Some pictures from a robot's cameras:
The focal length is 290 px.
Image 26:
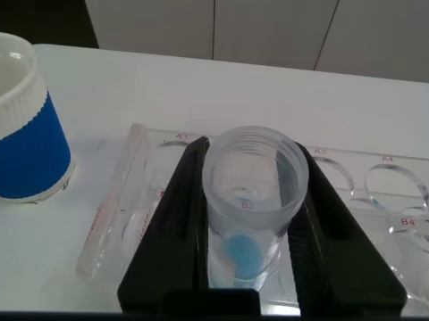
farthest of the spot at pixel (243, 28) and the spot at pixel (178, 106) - the spot at pixel (243, 28)
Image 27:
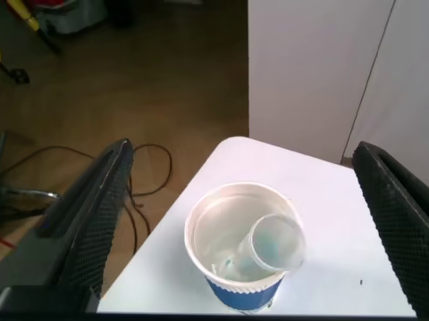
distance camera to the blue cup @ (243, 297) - 20cm
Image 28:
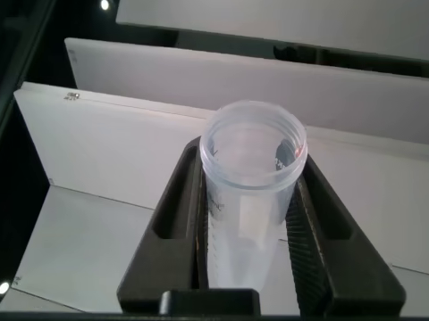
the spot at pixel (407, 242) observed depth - 84cm
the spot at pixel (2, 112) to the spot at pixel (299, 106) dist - 250cm
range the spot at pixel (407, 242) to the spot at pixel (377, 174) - 26cm
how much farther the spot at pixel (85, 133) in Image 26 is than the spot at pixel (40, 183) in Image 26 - 5cm
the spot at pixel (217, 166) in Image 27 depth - 35cm
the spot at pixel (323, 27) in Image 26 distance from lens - 97cm
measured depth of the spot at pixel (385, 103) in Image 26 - 27cm
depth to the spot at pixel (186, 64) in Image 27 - 210cm
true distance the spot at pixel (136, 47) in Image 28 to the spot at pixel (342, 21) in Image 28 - 91cm
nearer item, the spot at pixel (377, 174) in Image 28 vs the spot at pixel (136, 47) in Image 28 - the spot at pixel (377, 174) in Image 28
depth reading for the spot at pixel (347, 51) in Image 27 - 89cm
